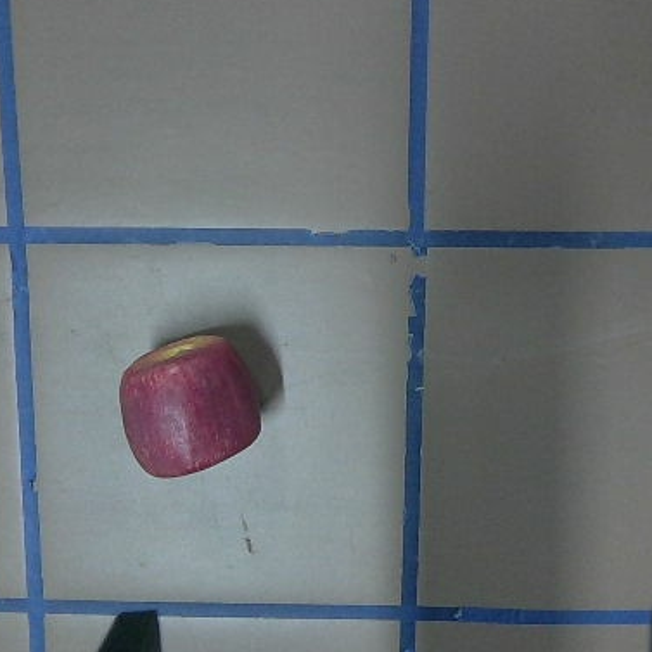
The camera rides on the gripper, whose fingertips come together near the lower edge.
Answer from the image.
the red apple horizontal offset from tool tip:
Left: 97 mm
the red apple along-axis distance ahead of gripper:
280 mm
